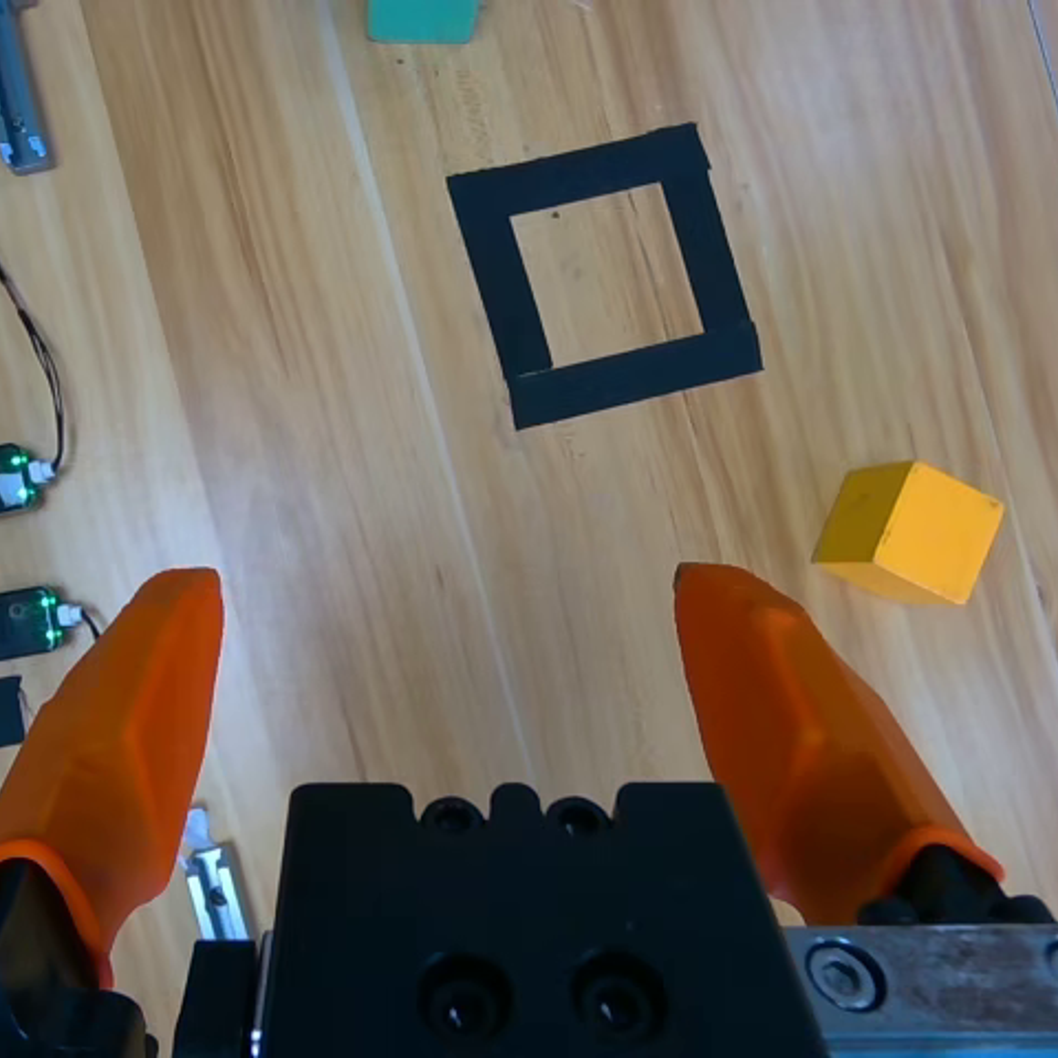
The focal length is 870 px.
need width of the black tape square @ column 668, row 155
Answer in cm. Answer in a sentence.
The black tape square @ column 668, row 155 is roughly 10.0cm across.
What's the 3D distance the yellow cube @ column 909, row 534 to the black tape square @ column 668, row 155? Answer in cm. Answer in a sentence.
Measured in 3D, the distance from the yellow cube @ column 909, row 534 to the black tape square @ column 668, row 155 is 17.2cm.
